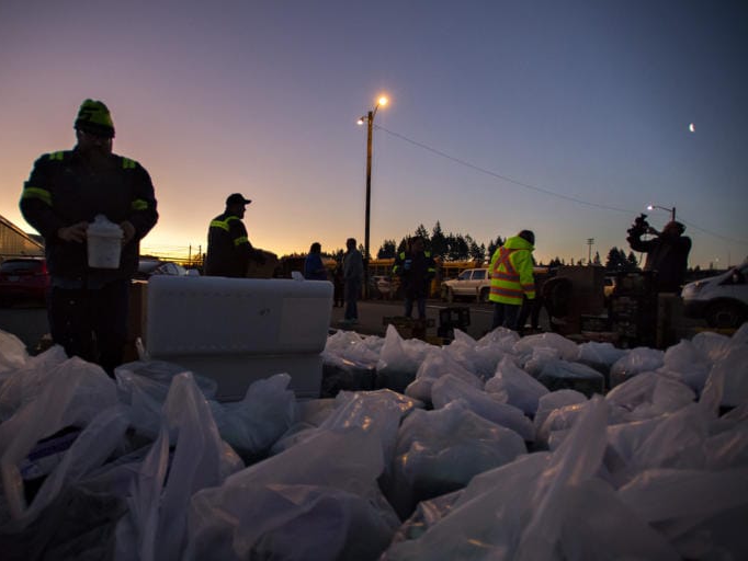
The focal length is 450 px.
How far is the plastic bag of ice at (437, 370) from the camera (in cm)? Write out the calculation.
Edges: (433, 349), (480, 388)
Actual size ≈ 28.8 cm
Size in pixels = √((480 − 433)² + (388 − 349)²) = 61 px
Depth = focal length × actual size ÷ size in pixels = 450 × 28.8 ÷ 61 = 212.5 cm
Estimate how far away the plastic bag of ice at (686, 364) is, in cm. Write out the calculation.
Edges: (665, 350), (708, 375)
Actual size ≈ 24.2 cm
Size in pixels = √((708 − 665)² + (375 − 350)²) = 50 px
Depth = focal length × actual size ÷ size in pixels = 450 × 24.2 ÷ 50 = 217.8 cm
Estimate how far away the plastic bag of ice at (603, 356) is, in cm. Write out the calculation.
Edges: (578, 345), (614, 363)
Actual size ≈ 25.4 cm
Size in pixels = √((614 − 578)² + (363 − 345)²) = 40 px
Depth = focal length × actual size ÷ size in pixels = 450 × 25.4 ÷ 40 = 285.8 cm
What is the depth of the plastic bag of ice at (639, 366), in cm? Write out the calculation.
Edges: (609, 374), (663, 353)
Actual size ≈ 32.9 cm
Size in pixels = √((663 − 609)² + (374 − 353)²) = 58 px
Depth = focal length × actual size ÷ size in pixels = 450 × 32.9 ÷ 58 = 255.3 cm
